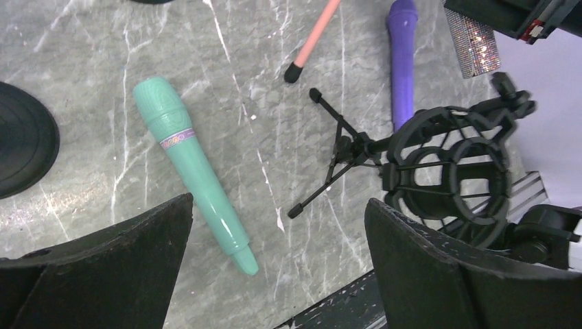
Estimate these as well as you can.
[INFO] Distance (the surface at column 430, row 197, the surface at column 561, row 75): 25.8 inches
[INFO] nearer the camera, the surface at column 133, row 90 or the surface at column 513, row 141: the surface at column 133, row 90
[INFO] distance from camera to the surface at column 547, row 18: 10.7 inches
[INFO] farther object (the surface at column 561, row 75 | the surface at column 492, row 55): the surface at column 561, row 75
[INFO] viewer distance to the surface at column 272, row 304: 14.1 inches
